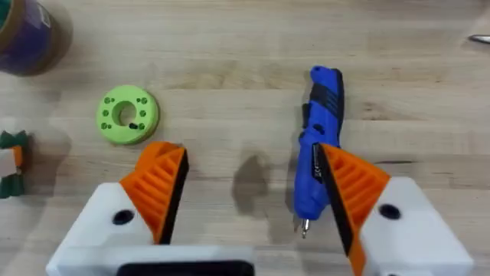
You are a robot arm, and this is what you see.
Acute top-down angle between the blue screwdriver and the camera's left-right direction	82°
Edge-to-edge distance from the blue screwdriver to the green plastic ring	21 centimeters
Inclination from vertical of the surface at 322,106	79°
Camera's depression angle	80°
